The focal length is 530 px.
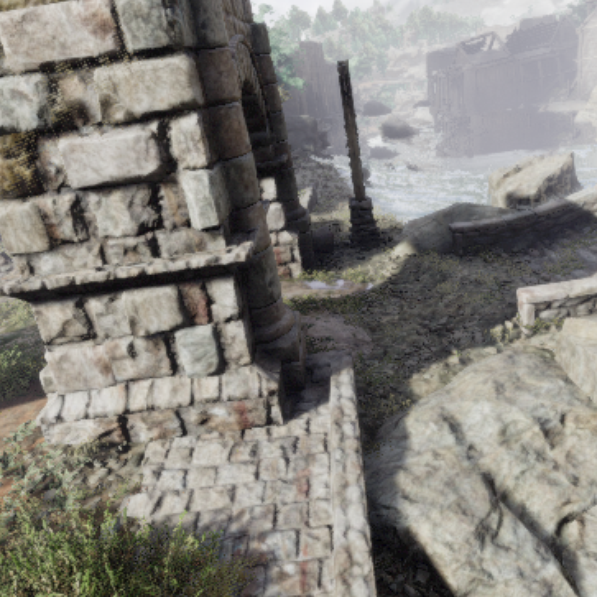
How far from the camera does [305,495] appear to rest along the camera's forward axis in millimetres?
5706

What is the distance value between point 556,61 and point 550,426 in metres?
67.9

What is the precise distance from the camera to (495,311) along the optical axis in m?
9.30

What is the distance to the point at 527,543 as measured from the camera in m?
5.35

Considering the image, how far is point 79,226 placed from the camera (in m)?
6.00

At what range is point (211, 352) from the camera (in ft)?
21.5

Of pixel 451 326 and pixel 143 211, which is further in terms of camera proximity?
pixel 451 326

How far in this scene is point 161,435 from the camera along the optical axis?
6.93 m

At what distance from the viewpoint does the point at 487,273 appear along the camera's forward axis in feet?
33.3

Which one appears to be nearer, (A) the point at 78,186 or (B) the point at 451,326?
(A) the point at 78,186

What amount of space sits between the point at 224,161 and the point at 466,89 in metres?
69.5

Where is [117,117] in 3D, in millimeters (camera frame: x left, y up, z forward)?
(1896, 1912, 5372)

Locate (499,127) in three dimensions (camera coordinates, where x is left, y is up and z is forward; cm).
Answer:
(-2046, 1755, 5137)

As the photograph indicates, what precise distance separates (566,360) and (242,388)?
15.2 ft

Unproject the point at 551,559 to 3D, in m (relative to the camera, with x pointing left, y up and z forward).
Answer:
(-2.37, -2.40, 5.19)

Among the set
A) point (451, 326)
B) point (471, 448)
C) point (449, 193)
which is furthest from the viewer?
point (449, 193)

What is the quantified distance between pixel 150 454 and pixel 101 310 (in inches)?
73.3

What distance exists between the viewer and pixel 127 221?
5949 mm

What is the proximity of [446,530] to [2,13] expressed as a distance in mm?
6651

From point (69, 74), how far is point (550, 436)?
681 cm

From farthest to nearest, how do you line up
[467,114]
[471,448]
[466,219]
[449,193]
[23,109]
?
1. [467,114]
2. [449,193]
3. [466,219]
4. [471,448]
5. [23,109]

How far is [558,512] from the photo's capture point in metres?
5.81

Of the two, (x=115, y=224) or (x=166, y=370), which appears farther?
(x=166, y=370)
